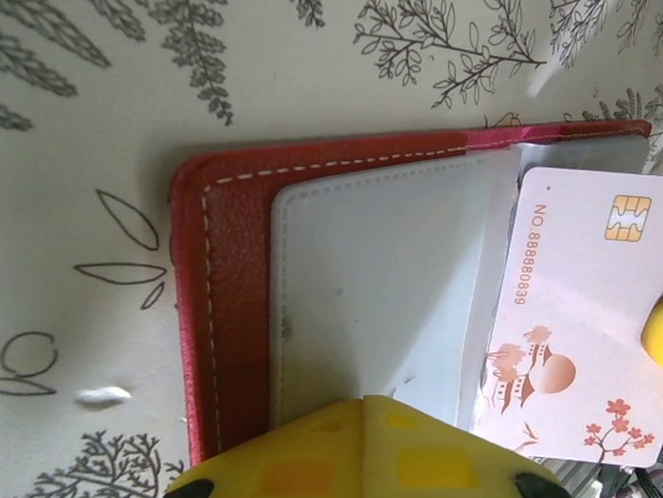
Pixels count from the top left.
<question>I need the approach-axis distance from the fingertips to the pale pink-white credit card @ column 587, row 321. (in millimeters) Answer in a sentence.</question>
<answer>The along-axis distance from the fingertips to the pale pink-white credit card @ column 587, row 321 works out to 36 millimeters.</answer>
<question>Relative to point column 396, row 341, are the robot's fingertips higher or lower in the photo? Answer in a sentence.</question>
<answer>The robot's fingertips are lower in the photo.</answer>
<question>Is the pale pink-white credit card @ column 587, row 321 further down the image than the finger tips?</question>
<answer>No.</answer>
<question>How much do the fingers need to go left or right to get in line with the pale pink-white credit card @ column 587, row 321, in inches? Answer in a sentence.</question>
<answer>I need to move sideways to line up with the pale pink-white credit card @ column 587, row 321, and the move is 2.3 inches right.</answer>
